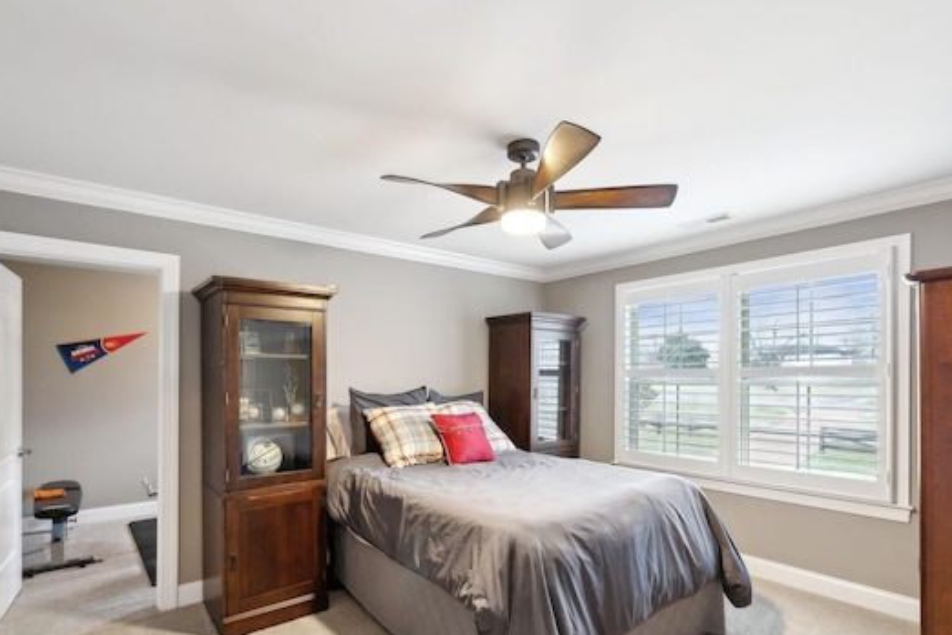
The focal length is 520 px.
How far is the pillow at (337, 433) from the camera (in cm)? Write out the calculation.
Edge pixels: (335, 405), (338, 459)
Physical span ≈ 37.0 cm
Span in pixels = √((338 - 335)² + (459 - 405)²) = 54 px
Depth = focal length × physical span / span in pixels = 520 × 37.0 / 54 = 356.3 cm
